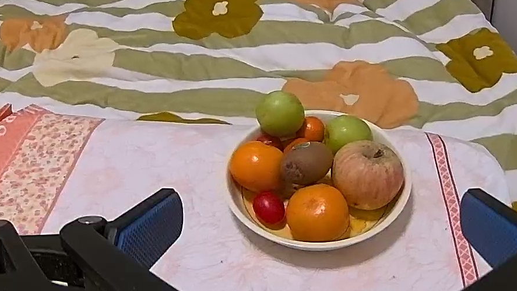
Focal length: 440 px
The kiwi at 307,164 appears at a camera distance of 0.41 metres.
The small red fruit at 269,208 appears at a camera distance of 0.42 metres.
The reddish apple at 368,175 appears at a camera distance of 0.40 metres.
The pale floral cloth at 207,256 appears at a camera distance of 0.39 metres.
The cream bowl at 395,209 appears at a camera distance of 0.41 metres.
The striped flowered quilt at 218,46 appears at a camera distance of 1.03 metres.
